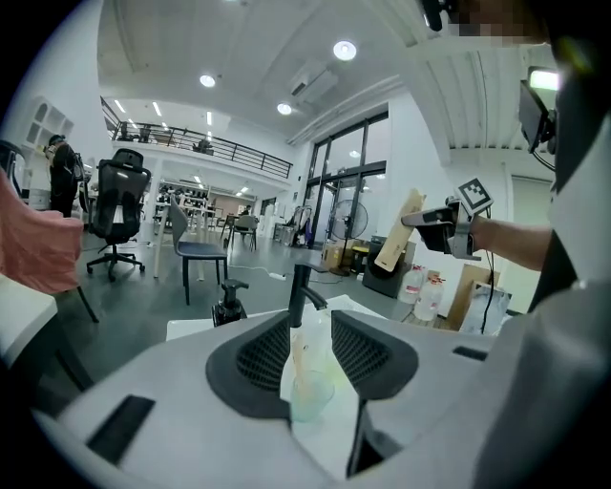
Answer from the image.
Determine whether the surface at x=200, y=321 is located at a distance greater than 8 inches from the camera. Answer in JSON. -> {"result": true}
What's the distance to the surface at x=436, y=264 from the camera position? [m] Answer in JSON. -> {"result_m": 1.893}
